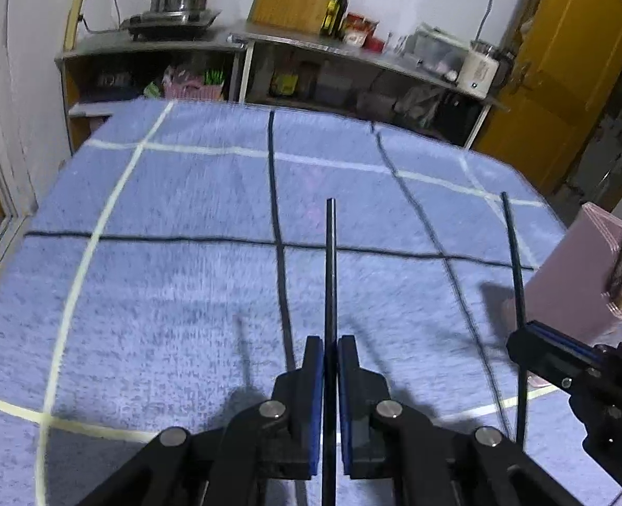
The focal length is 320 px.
Q: How far does the point at column 204, row 327 lie from the point of view of this shot?
A: In camera coordinates, the point at column 204, row 327 has a depth of 8.1 in.
Q: Which sits closer to the camera, the point at column 215, row 393 or the point at column 510, row 110, in this frame?
A: Looking at the point at column 215, row 393 and the point at column 510, row 110, the camera sits closer to the point at column 215, row 393.
Q: Report the depth value at the point at column 207, row 443.
A: The point at column 207, row 443 lies at roughly 2.6 in from the camera.
Q: Does the point at column 437, row 144 or the point at column 436, row 72 sit farther from the camera?
A: Of the point at column 437, row 144 and the point at column 436, row 72, the camera is farther from the point at column 436, row 72.
Q: Say the depth of the point at column 261, row 345.
A: In camera coordinates, the point at column 261, row 345 has a depth of 8.1 in.
